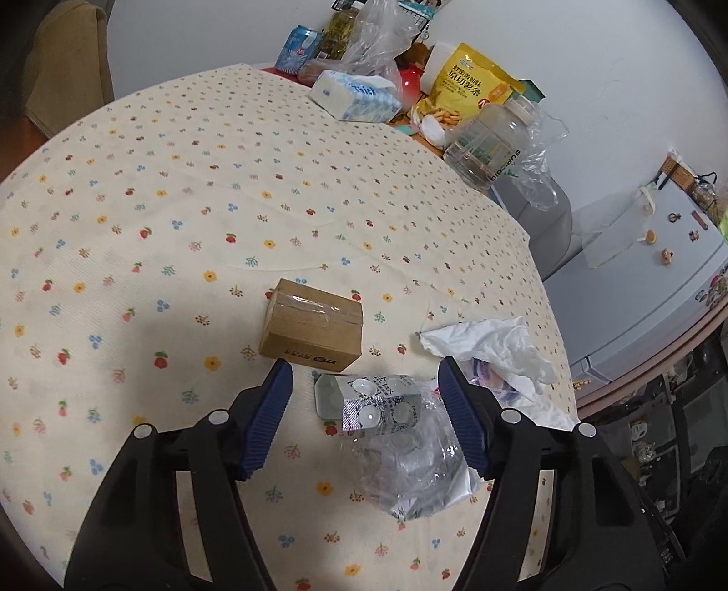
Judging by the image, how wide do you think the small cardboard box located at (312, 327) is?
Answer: Approximately 4.7 cm.
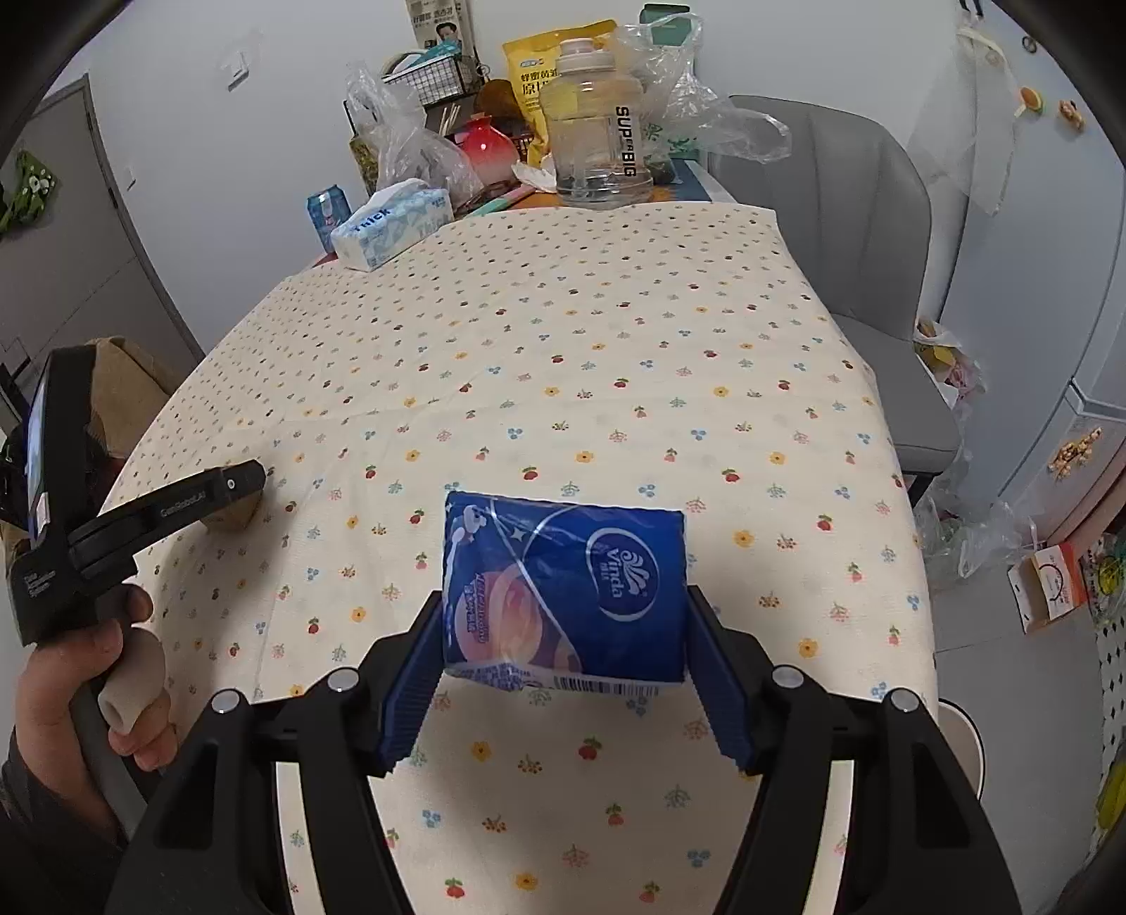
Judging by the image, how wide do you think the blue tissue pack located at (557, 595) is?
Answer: Approximately 6.8 cm.
